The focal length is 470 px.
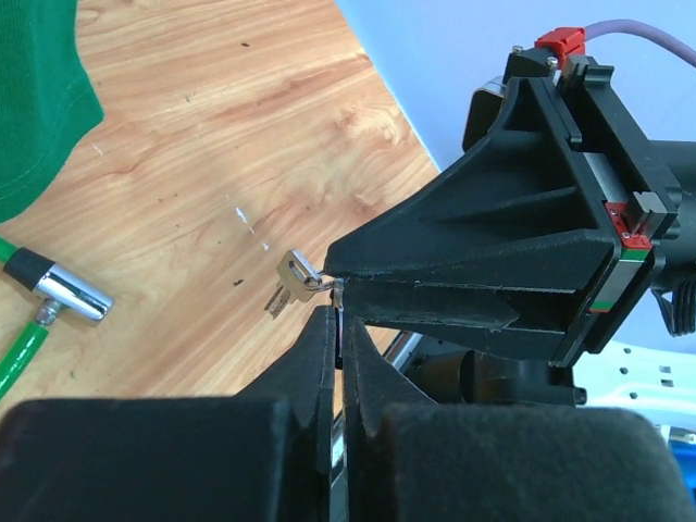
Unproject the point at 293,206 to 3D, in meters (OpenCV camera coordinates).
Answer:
(-0.049, -0.049, 0.421)

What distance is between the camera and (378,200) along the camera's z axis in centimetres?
50.2

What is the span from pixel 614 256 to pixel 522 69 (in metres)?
0.140

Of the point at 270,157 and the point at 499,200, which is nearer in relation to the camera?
the point at 499,200

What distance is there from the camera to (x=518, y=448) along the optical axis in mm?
32

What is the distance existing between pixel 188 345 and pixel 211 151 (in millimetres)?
158

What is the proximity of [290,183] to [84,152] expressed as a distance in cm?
17.0

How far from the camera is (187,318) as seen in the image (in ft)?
1.071

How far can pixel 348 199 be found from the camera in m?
0.471

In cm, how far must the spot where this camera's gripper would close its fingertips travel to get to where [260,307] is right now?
22.9

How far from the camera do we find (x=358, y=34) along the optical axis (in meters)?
0.634

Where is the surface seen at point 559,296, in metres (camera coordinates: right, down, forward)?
(0.072, 0.012, 0.160)

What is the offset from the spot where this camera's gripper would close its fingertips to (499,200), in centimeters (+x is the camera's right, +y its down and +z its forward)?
(5.2, -4.0, 0.5)

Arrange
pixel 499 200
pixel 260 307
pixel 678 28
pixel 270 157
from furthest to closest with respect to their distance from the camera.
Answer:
pixel 678 28 > pixel 270 157 > pixel 260 307 > pixel 499 200

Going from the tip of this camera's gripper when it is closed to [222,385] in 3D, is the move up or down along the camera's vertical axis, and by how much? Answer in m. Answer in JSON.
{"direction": "down", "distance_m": 0.068}

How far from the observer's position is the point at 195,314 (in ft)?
1.087

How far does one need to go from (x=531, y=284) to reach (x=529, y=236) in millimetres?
16

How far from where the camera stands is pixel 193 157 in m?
0.367

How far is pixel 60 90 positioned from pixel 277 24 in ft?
1.255

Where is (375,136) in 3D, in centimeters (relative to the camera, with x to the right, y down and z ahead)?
(3.1, -14.0, 53.0)

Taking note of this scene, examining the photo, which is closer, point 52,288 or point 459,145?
point 52,288

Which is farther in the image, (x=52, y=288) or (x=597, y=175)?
(x=52, y=288)

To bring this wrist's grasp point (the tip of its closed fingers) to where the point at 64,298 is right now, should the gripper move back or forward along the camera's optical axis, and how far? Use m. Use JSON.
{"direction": "forward", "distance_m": 0.113}

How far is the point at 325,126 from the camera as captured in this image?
18.92 inches

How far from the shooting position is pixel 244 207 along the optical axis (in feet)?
1.265

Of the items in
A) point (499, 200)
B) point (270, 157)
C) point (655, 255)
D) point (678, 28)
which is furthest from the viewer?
point (678, 28)

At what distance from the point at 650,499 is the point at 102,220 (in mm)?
334
